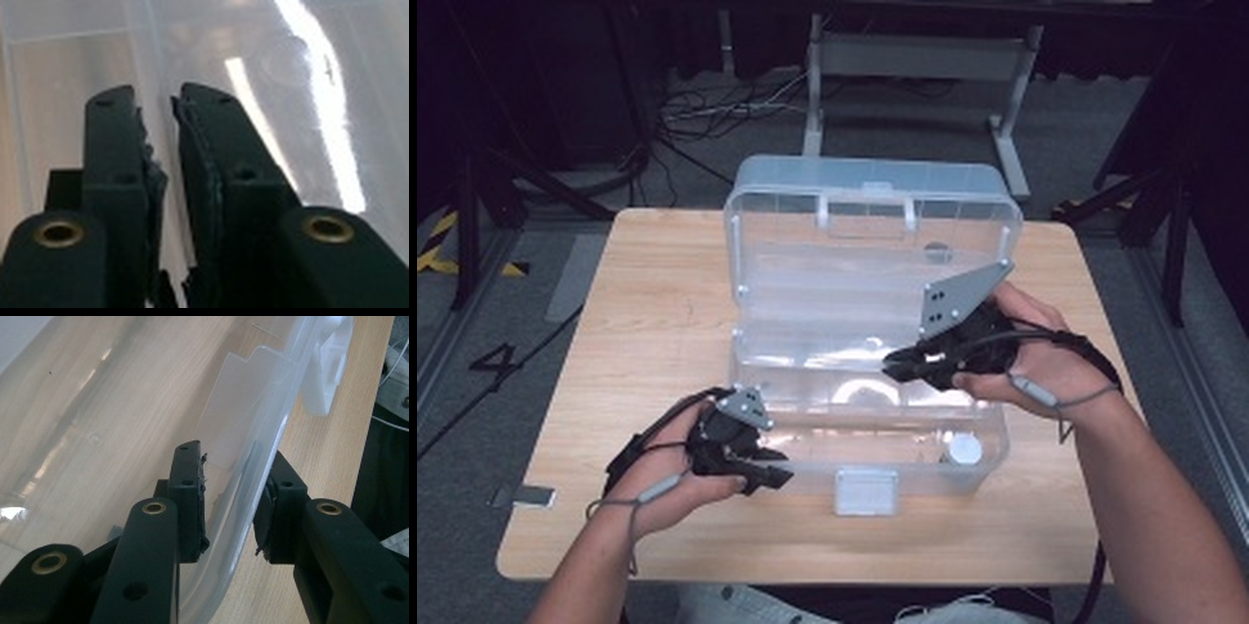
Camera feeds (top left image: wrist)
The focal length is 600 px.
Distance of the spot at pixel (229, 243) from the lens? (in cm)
8.0 centimeters
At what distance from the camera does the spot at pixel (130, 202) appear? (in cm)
7.7 centimeters
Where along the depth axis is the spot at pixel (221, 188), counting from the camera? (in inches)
3.1 inches
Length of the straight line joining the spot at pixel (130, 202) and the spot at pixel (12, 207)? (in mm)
214 millimeters
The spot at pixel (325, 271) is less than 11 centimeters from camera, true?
yes
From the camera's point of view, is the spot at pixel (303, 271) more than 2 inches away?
yes
